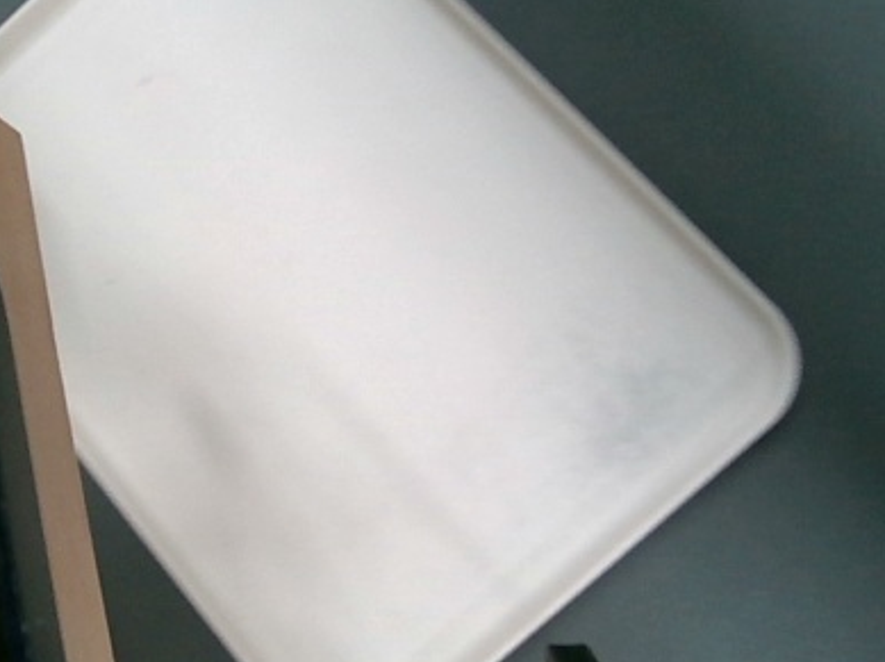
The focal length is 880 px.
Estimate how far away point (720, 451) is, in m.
0.367
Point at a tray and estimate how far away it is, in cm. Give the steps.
Location: (403, 358)
Edge pixels: (98, 479), (543, 79)
Size in pixels = sqrt((543 - 98)**2 + (479 - 79)**2) = 598 px
Actual size ~ 27.5 cm
Distance from the camera = focal length * actual size / size in pixels = 880 * 27.5 / 598 = 40.5 cm
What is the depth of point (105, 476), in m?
0.410
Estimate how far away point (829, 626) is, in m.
0.353
